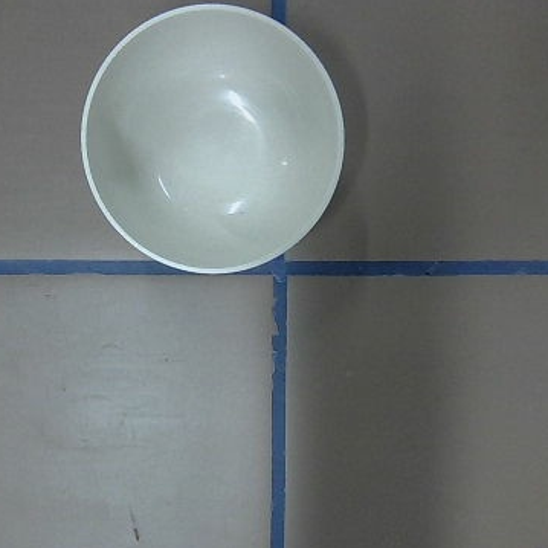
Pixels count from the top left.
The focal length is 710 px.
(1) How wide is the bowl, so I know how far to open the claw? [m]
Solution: 0.151 m or so.
